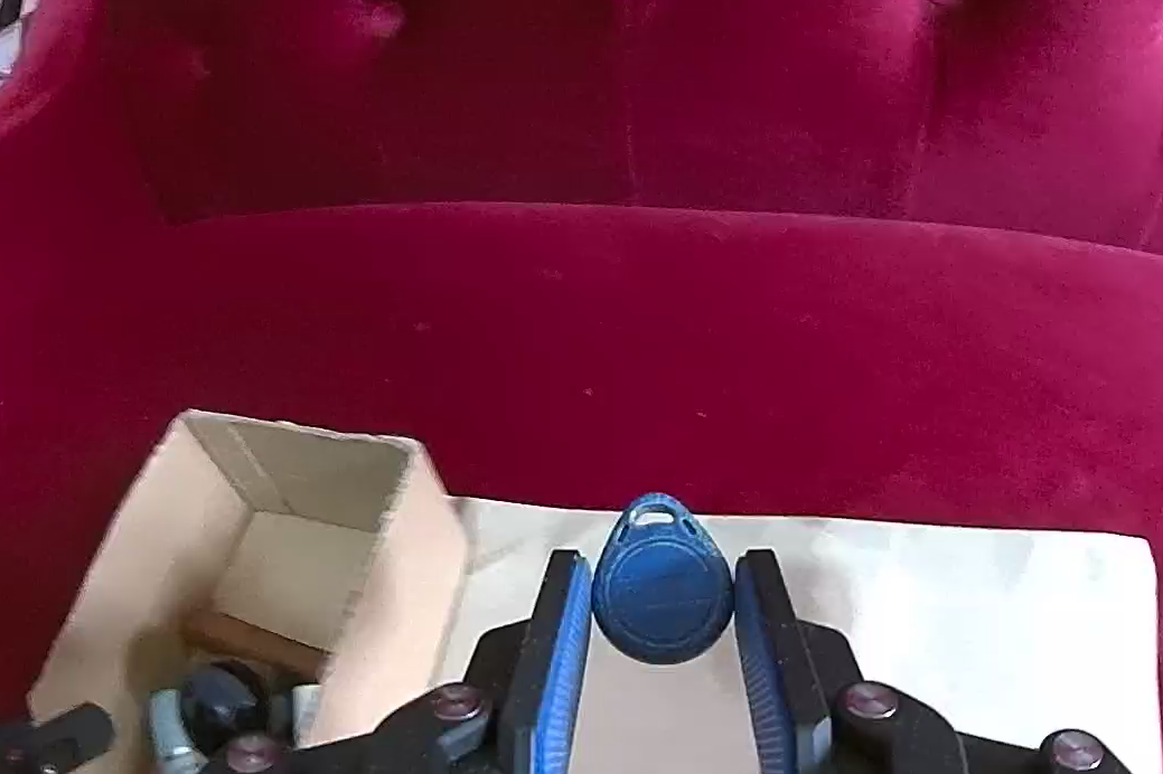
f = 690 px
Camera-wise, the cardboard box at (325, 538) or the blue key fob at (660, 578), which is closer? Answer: The blue key fob
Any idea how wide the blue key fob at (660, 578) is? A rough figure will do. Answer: Approximately 1 inch
